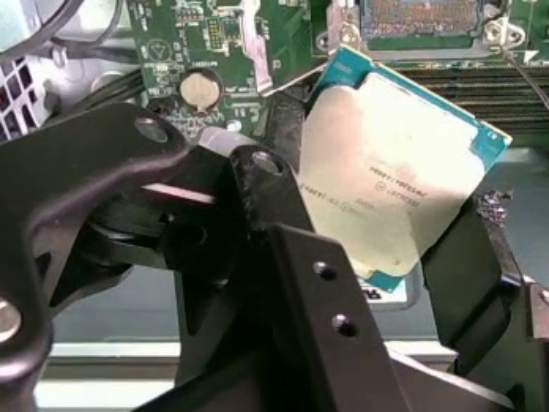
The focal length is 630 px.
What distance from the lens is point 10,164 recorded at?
0.087m

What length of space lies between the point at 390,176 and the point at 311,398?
7.9 cm

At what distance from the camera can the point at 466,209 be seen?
141 mm

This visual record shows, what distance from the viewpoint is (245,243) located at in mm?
99

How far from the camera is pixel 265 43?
0.315 meters

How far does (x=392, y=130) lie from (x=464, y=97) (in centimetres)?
19.9

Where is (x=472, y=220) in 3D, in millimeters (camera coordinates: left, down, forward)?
(-45, 3, 137)

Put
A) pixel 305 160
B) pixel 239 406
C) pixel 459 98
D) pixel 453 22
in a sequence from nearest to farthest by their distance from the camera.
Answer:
1. pixel 239 406
2. pixel 305 160
3. pixel 453 22
4. pixel 459 98

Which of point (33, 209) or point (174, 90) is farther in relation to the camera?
point (174, 90)

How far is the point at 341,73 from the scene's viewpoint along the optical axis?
141 millimetres

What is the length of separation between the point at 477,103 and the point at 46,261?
275mm

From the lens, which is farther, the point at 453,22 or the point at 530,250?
the point at 453,22

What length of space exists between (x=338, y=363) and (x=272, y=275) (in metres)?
0.018

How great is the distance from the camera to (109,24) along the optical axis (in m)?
0.334

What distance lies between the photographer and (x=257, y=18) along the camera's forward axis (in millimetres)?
309

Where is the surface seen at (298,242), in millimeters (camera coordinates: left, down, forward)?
(-4, 5, 91)

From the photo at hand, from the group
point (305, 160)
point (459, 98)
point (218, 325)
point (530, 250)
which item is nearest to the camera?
point (218, 325)

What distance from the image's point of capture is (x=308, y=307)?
0.079 metres

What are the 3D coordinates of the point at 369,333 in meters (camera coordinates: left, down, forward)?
(-0.012, 0.016, 0.080)

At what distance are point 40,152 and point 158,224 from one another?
25mm

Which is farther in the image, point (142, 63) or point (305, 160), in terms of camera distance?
point (142, 63)

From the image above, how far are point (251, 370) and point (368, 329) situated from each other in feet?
0.052

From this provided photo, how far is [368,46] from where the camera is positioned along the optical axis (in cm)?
31.0
